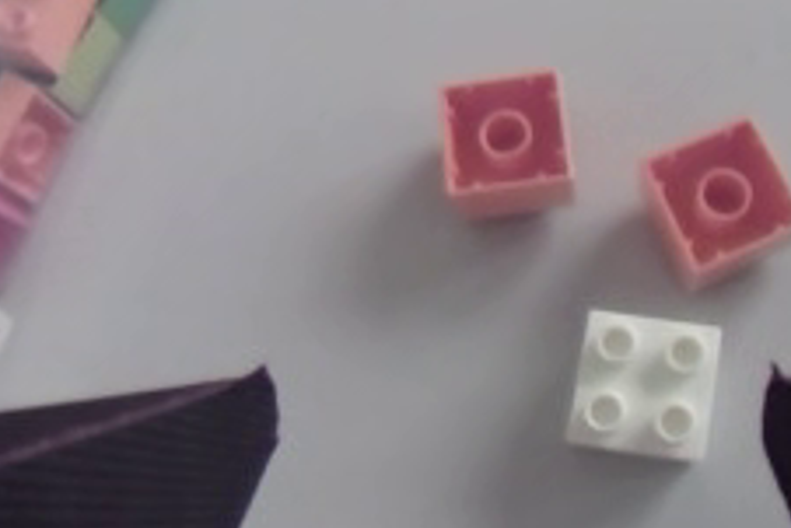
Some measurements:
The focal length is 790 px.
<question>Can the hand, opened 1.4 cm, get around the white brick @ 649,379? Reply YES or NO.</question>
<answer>NO</answer>
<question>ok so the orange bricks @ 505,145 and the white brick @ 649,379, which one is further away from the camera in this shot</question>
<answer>The orange bricks</answer>
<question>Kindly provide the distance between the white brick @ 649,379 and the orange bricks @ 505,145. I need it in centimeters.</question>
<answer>7.1 cm</answer>
